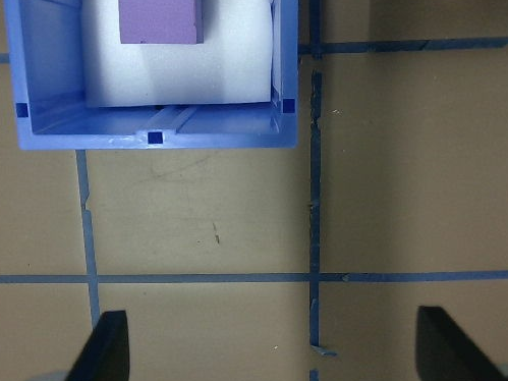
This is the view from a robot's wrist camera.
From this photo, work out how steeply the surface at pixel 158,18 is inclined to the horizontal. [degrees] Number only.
2
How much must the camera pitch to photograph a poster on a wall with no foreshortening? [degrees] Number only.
73
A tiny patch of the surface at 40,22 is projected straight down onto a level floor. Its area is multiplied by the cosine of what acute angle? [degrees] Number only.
87
